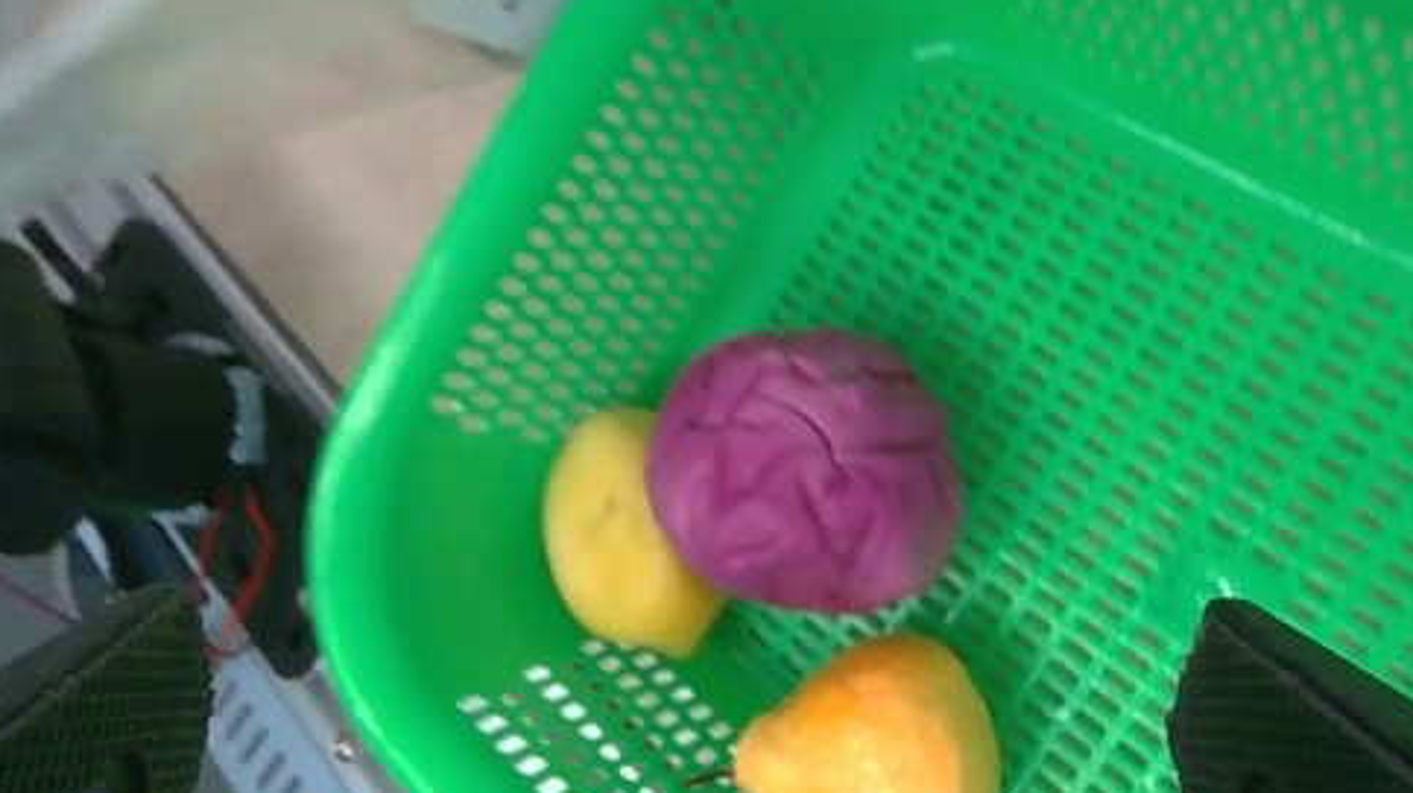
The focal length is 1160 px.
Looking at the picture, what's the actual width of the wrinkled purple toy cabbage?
approx. 7.5 cm
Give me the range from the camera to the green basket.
approx. 29.4 cm
